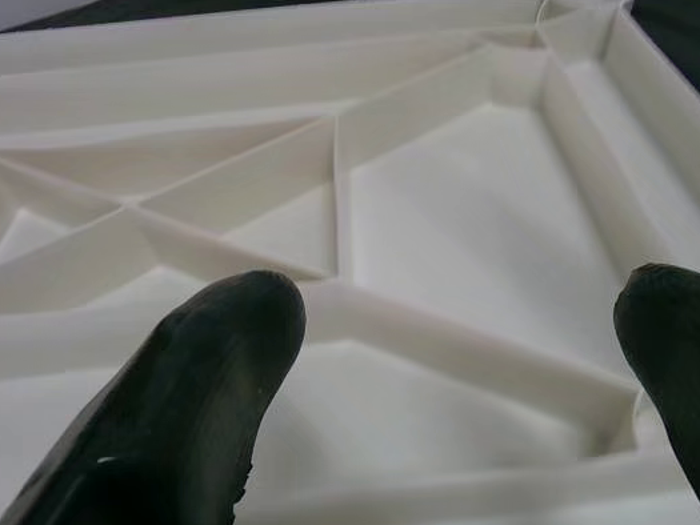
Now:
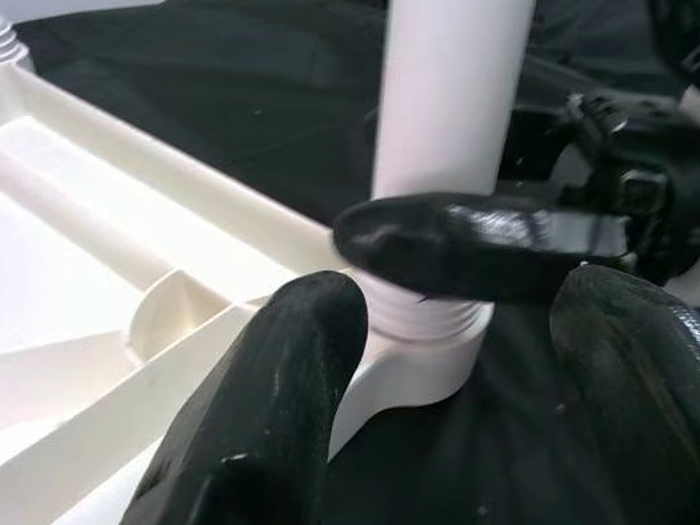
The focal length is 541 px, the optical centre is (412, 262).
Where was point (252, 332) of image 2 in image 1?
on the gripper
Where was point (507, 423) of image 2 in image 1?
out of view
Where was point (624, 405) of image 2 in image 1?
on the gripper
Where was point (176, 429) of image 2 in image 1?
on the gripper
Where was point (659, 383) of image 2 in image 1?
on the gripper
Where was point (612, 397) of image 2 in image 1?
on the gripper
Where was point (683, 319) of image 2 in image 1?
on the gripper
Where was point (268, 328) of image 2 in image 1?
on the gripper
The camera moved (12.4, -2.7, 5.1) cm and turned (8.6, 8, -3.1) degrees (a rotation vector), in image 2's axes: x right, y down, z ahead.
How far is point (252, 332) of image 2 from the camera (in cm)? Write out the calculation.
Match in image 1: it moves with the camera, so can't triangulate
Depth by eye: about 7.5 cm
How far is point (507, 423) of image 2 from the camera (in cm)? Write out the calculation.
Match in image 1: out of view, so can't triangulate
Depth by eye: about 20.2 cm
